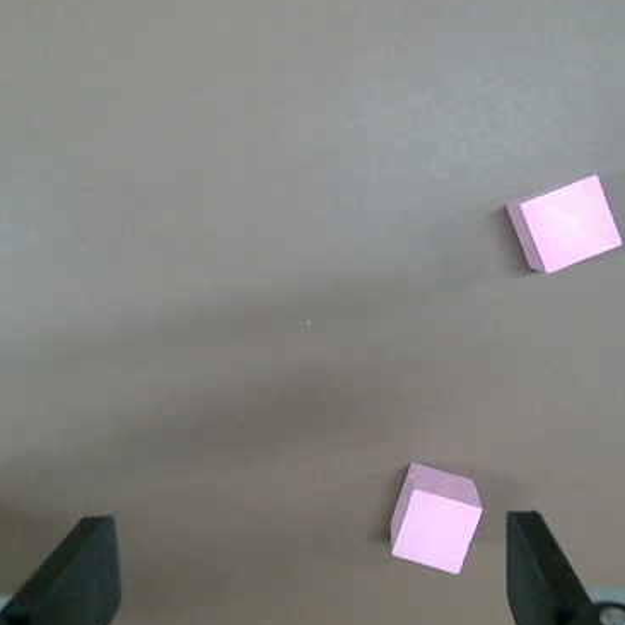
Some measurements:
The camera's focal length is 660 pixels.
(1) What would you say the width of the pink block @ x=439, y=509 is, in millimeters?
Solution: About 67 millimeters
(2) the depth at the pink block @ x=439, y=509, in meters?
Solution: About 0.541 meters
